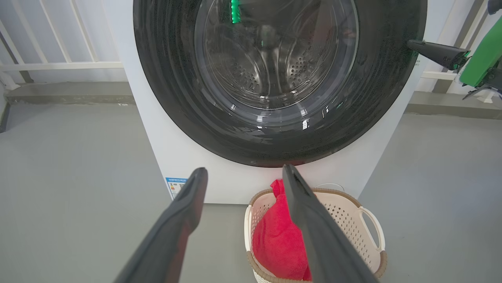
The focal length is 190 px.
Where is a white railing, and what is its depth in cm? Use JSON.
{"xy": [59, 65], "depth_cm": 105.6}
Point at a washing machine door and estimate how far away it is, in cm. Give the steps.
Location: (164, 78)
Endpoints: (149, 83), (405, 83)
Apparent size = 405 − 149 = 256 px
Physical size ≈ 43.4 cm
Depth = focal length × physical size ÷ apparent size = 190 × 43.4 ÷ 256 = 32.2 cm
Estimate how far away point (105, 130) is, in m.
0.889
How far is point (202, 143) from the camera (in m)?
0.399
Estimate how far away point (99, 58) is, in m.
1.057
